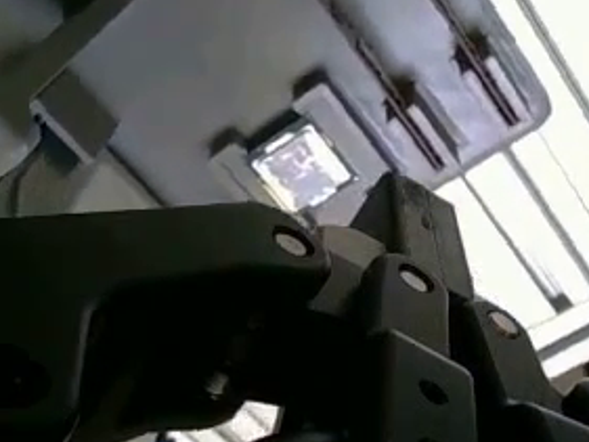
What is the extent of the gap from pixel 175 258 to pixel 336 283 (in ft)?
0.092

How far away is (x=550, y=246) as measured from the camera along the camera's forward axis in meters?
0.392

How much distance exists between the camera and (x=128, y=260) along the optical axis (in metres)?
0.093

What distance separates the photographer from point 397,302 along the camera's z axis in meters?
0.109

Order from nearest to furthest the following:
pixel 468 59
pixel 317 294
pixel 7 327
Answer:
pixel 7 327, pixel 317 294, pixel 468 59

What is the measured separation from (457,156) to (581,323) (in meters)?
0.122

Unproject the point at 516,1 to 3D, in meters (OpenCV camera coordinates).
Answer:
(0.092, -0.091, 0.337)

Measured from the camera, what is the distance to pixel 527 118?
1.119 ft

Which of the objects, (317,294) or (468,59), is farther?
(468,59)

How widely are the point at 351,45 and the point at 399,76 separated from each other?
2.4 centimetres

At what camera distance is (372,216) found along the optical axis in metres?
0.150

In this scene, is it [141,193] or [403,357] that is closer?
[403,357]

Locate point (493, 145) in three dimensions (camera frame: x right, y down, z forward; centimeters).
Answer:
(8.8, -3.3, 36.0)

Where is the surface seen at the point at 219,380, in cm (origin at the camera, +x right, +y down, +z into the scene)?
(-1.0, 2.1, 10.8)

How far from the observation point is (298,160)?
360 millimetres

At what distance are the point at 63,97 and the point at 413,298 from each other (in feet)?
0.870

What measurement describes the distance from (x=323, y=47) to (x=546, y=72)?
96mm

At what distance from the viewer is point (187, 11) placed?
343 millimetres

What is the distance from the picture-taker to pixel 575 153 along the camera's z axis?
36.7cm

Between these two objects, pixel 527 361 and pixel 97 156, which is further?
pixel 97 156

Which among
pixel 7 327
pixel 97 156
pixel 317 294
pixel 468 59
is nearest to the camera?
pixel 7 327

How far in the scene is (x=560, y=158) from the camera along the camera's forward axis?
14.53 inches

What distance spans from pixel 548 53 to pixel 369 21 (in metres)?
0.078
